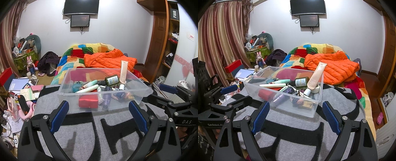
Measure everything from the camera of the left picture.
Checking: how far is the purple bottle at [107, 99] from the patchwork quilt at [77, 53]? [inches] Round it. -> 30 inches
Point [107, 100] from the red block at [88, 101], distance? [inches] Round it. -> 2 inches
Is the red block at [88, 101] in excess of 20 inches from the lens? -> nope
how far is it point [138, 118] to the orange quilted jacket at [109, 59]
[inches] Round it. -> 24 inches
Depth ordering question: the orange quilted jacket at [109, 59] in front of the patchwork quilt at [77, 53] relative to the camera? -> yep
Distance of the purple bottle at [107, 99] from the lens? [inches] Round it. -> 7 inches
